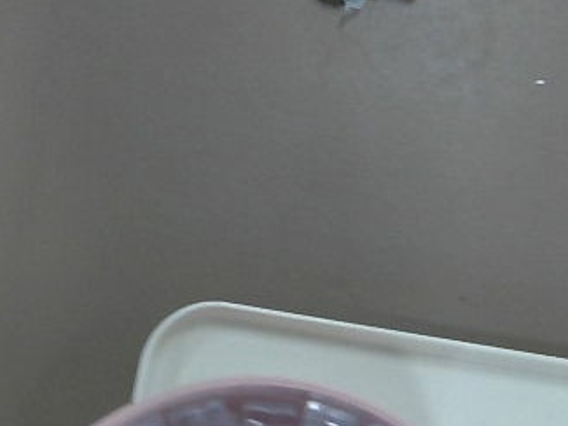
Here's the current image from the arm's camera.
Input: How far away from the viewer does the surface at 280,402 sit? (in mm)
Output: 305 mm.
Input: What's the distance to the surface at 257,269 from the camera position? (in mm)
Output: 403 mm.
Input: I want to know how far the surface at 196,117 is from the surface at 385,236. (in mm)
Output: 115 mm.
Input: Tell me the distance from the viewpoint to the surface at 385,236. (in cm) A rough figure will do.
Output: 41 cm.
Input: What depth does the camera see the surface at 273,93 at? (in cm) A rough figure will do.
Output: 42 cm.
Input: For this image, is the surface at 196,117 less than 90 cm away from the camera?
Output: Yes.
